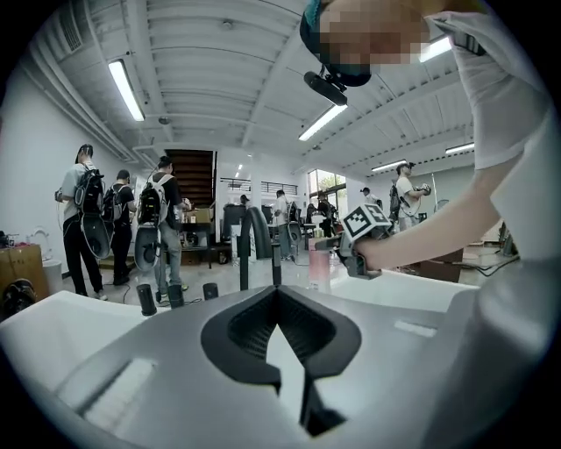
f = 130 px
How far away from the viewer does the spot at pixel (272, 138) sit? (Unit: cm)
293.9cm

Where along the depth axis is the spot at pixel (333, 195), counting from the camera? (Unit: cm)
489.1cm

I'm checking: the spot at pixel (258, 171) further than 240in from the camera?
no

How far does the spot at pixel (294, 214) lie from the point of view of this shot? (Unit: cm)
296.2cm

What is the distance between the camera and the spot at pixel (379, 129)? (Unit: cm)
226.1cm

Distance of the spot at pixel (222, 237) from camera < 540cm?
yes

